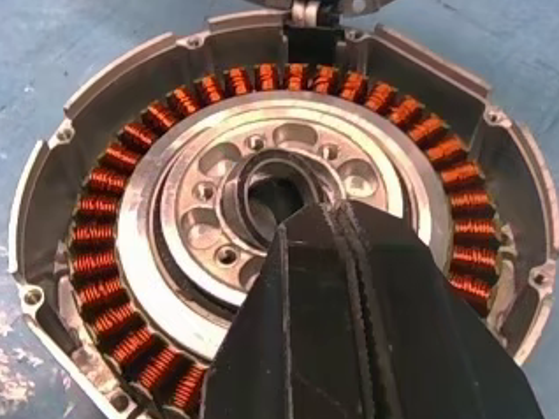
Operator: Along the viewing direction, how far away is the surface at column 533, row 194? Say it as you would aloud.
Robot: thirteen centimetres
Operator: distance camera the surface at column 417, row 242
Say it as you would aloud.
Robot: nine centimetres
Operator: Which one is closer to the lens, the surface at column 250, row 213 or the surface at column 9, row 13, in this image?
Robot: the surface at column 250, row 213
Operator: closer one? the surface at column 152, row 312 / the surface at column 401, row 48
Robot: the surface at column 152, row 312
